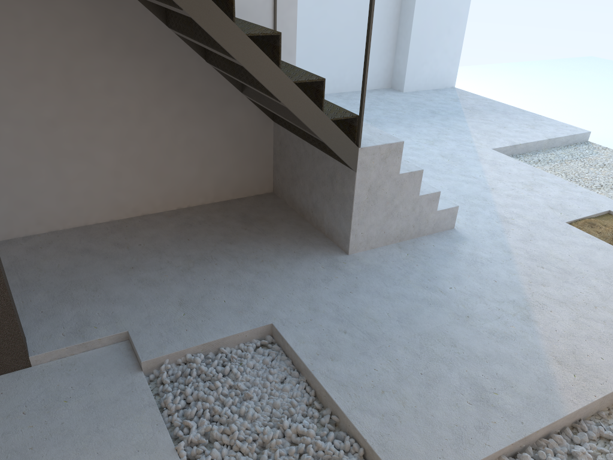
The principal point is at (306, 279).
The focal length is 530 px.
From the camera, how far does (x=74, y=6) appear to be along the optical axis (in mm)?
3060

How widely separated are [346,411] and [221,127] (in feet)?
7.91

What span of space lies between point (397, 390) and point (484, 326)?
0.77 metres

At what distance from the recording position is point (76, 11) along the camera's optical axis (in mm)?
3075

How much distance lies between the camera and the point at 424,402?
2.41 m

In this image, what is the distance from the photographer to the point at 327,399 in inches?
96.9

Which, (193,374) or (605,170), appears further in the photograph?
(605,170)

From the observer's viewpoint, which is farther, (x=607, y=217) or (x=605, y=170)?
(x=605, y=170)

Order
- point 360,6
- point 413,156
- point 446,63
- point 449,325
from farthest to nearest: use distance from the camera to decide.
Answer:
point 446,63, point 360,6, point 413,156, point 449,325

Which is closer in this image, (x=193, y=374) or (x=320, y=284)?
(x=193, y=374)

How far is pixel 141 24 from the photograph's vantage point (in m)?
3.27

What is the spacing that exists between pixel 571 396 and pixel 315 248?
5.86 feet

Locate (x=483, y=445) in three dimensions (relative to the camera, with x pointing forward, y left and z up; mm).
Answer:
(2214, -741, -695)

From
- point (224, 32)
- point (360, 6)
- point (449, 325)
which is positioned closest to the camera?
point (224, 32)

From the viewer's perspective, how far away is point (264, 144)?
410cm

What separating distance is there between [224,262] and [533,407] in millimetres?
1959

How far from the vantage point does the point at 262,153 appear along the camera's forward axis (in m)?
4.13

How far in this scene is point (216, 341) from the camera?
2.73 meters

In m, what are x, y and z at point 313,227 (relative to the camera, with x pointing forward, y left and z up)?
(3.84, -0.05, 0.38)

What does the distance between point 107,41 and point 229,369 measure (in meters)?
2.16

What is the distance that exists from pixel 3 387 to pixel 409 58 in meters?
6.60

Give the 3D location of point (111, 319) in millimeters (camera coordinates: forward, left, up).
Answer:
(2832, 1047, -212)

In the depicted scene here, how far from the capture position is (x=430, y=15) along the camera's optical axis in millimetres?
7090
